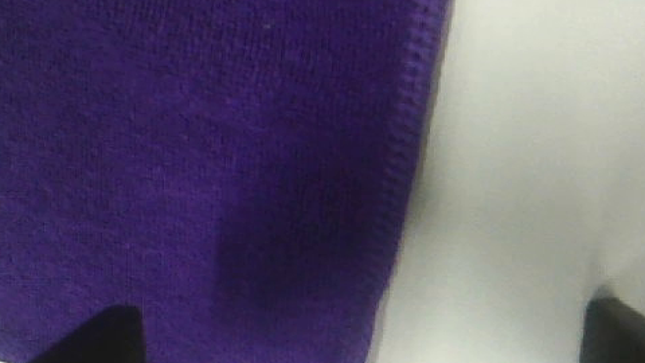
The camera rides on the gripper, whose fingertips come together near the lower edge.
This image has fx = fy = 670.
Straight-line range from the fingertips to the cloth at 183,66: 6.1cm.
